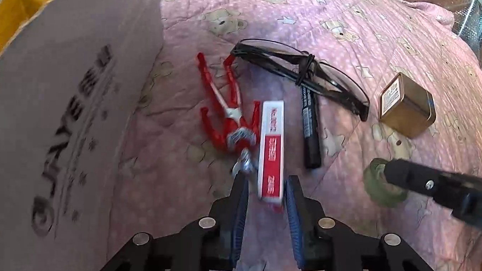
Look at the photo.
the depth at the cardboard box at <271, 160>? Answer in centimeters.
12.8
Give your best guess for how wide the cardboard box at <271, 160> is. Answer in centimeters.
1.5
